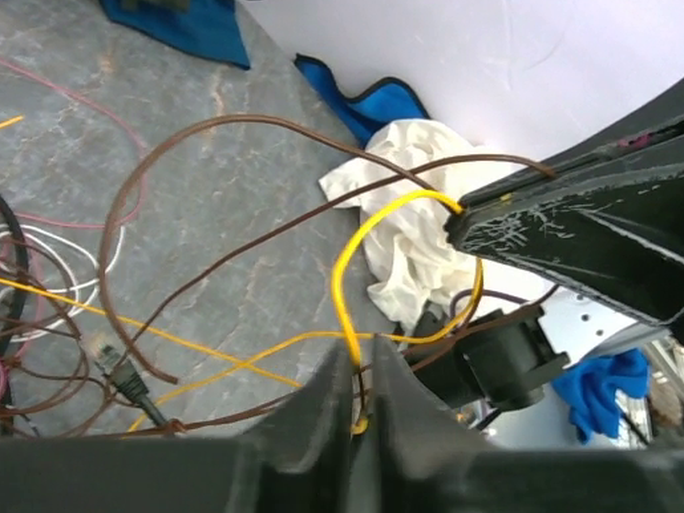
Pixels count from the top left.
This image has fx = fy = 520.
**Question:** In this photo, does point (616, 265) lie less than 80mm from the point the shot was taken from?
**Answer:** No

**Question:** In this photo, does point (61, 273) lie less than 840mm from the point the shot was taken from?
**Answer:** Yes

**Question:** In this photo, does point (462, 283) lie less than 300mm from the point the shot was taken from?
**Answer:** No

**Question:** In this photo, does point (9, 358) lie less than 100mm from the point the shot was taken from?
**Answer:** No

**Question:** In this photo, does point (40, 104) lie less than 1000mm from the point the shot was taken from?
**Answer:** Yes

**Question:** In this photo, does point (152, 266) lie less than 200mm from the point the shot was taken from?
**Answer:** No

